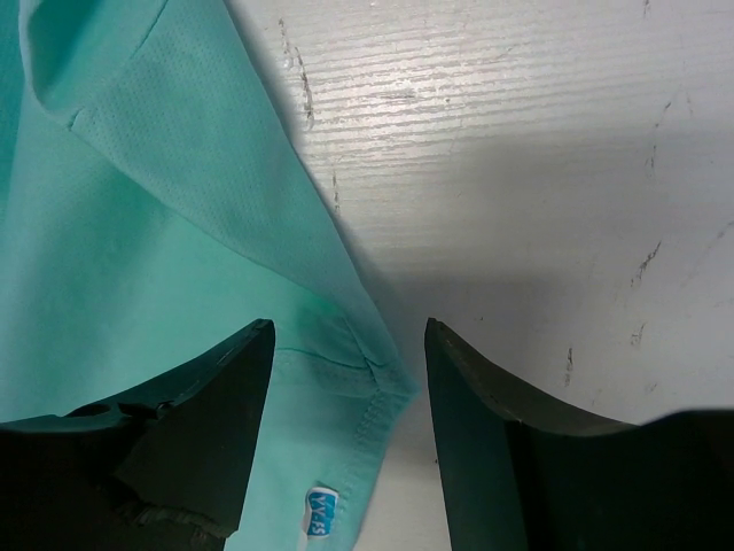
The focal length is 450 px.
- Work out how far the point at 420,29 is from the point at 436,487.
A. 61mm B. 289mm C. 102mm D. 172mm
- D
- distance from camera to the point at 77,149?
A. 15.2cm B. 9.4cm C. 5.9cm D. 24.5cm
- A
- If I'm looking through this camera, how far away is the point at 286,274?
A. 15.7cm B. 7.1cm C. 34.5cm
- A
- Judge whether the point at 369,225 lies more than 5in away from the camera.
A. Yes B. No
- A
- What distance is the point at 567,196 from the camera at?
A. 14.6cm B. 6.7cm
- A
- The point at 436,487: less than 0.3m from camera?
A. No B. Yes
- B
